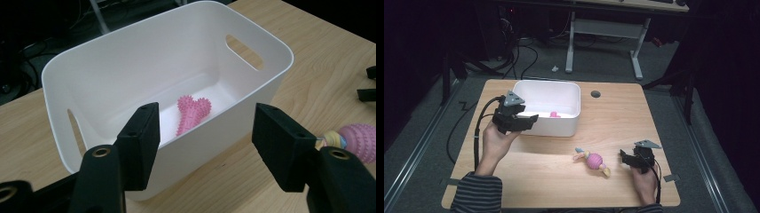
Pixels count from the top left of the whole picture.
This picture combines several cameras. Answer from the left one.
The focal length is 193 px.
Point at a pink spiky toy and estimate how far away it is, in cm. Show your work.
Position in the image: (192, 112)
Edge pixels: (179, 115), (206, 116)
Apparent size = sqrt((206 - 179)^2 + (116 - 115)^2) = 27 px
True size: about 4.5 cm
Distance = focal length * true size / apparent size = 193 * 4.5 / 27 = 32.2 cm
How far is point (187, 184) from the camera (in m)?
0.282
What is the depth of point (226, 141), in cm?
26.6
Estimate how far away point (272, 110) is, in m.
0.092
